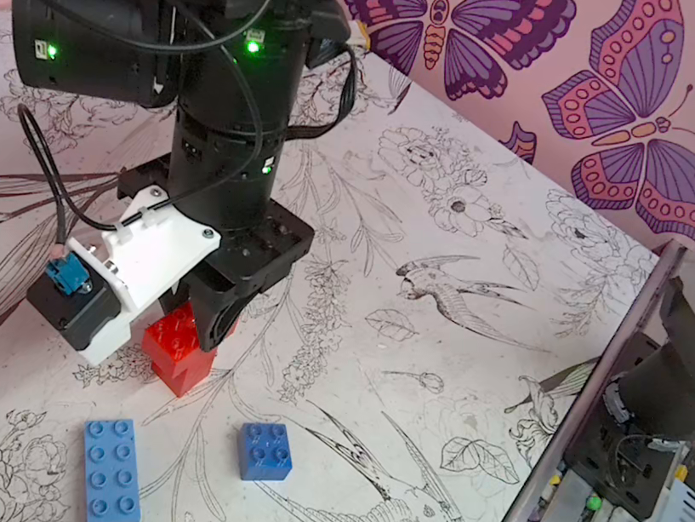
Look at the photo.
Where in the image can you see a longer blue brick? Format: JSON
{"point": [111, 474]}
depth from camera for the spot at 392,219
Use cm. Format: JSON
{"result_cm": 62}
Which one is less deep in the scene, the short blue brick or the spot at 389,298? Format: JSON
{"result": "short blue brick"}
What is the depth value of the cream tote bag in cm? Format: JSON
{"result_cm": null}
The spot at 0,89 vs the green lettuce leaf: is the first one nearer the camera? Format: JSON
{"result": null}
